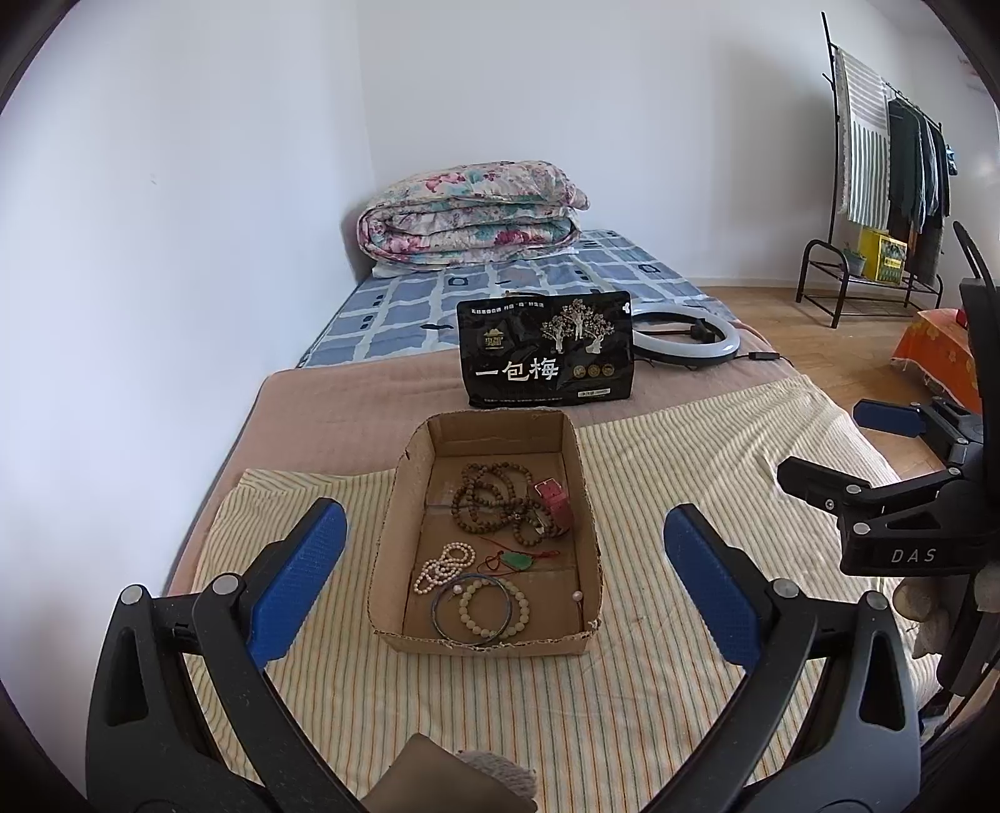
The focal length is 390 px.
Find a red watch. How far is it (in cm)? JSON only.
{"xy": [557, 501], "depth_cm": 32.9}
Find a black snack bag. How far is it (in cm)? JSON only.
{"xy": [544, 351], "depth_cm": 52.0}
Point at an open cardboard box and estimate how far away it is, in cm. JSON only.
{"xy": [391, 551], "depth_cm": 31.0}
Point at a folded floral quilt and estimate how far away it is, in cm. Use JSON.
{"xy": [469, 216], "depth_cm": 113.4}
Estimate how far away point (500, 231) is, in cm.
117.5
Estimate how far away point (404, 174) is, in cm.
144.8
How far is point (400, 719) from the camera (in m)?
0.22
